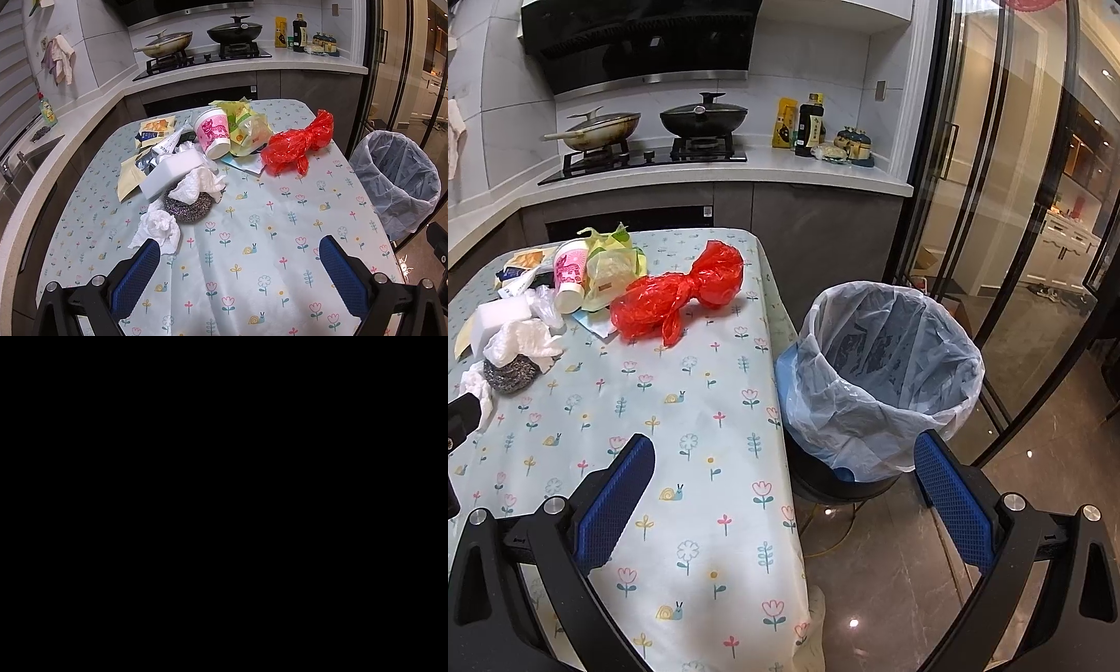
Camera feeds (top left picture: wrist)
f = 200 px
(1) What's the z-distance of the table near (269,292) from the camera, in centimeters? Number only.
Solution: 21.6
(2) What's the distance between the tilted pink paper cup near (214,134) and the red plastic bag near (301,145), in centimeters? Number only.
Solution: 16.1
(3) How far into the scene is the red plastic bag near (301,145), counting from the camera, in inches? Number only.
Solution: 12.9
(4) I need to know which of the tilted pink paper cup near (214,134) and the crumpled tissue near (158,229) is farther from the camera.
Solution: tilted pink paper cup
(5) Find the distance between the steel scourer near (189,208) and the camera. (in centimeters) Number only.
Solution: 28.6
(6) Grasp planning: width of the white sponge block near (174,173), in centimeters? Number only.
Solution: 3.7
